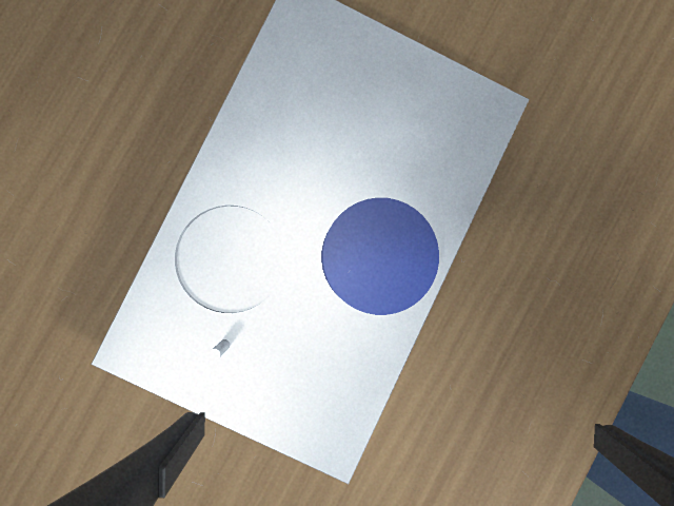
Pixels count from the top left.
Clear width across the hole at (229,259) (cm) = 5.1
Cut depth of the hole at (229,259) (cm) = 0.5
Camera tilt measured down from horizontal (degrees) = 86
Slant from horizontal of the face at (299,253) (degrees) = 0
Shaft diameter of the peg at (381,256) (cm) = 5.1
